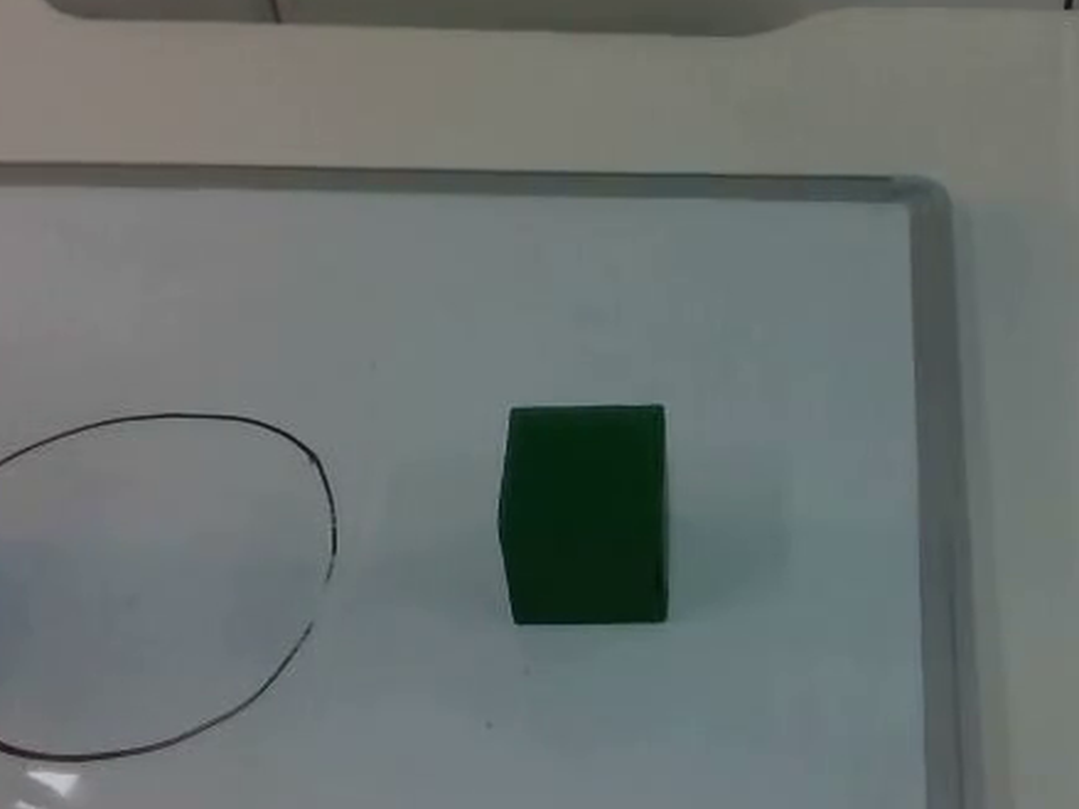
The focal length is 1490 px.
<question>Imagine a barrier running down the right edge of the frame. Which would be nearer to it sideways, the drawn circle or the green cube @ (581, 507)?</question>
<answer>The green cube.</answer>
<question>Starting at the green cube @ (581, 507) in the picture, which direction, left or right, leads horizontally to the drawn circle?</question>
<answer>Left.</answer>
